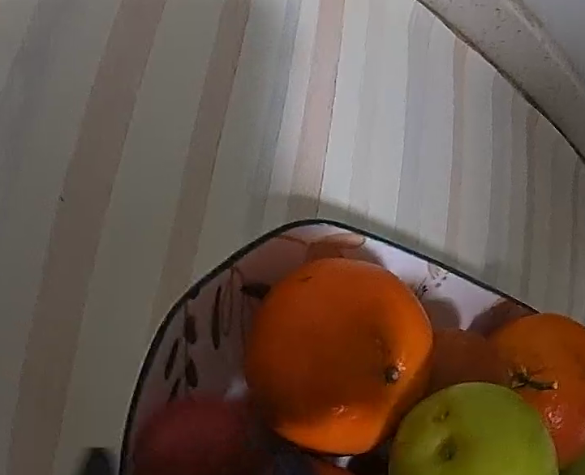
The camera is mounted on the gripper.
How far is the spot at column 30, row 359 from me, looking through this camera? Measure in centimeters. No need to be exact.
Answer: 13 cm.
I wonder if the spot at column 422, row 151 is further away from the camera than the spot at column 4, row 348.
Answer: Yes.
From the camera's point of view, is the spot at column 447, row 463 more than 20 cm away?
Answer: No.
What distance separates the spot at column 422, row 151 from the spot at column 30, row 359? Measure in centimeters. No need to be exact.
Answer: 20 cm.
